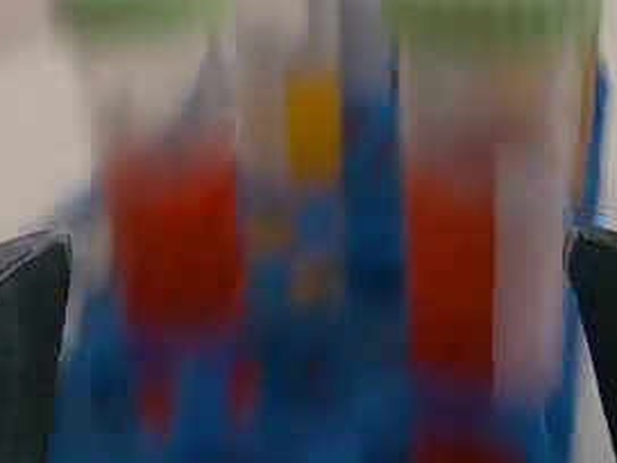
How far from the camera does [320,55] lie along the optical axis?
22.7 centimetres

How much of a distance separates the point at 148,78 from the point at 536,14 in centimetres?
6.8

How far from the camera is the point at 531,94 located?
0.129 meters

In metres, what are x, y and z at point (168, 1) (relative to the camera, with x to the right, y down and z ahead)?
(-0.024, -0.040, 0.151)

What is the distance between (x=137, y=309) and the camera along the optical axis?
177mm

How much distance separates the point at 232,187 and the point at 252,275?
34 millimetres

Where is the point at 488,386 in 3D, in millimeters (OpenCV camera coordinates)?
(30, 26, 154)

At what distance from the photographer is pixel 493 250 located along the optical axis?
0.143 m

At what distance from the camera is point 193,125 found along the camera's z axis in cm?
16.6

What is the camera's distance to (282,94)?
22.2cm

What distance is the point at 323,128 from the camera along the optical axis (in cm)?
23.2

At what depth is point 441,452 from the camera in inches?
5.87

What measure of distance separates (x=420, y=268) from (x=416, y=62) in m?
0.036

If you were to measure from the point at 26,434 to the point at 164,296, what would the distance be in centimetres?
9.5

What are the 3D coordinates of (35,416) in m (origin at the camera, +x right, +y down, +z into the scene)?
(-0.026, 0.018, 0.085)

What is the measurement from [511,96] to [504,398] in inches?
2.05

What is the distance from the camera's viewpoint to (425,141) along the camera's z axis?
13.8cm
